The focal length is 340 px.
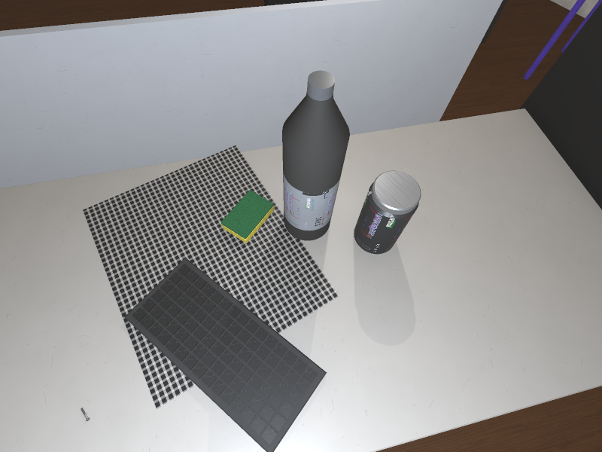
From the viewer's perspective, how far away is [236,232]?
0.60 meters

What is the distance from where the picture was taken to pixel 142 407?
485mm

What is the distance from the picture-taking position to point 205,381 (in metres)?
0.49

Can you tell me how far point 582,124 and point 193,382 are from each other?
868 mm

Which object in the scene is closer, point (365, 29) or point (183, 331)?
point (183, 331)

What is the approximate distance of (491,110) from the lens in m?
1.68

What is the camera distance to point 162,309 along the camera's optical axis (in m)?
0.54

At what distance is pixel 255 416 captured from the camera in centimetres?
47.2

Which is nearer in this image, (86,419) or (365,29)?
(86,419)

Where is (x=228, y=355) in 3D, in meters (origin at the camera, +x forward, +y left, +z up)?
(0.506, 0.109, -0.195)

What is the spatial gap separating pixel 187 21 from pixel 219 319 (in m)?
0.62

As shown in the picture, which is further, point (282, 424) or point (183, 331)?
point (183, 331)

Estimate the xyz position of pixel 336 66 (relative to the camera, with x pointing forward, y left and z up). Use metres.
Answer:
(0.897, -0.095, 0.424)

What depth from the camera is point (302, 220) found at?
0.56m

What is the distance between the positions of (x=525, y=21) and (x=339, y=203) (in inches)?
88.71

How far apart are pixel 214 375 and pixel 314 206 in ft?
0.95

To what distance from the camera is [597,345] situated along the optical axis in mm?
549
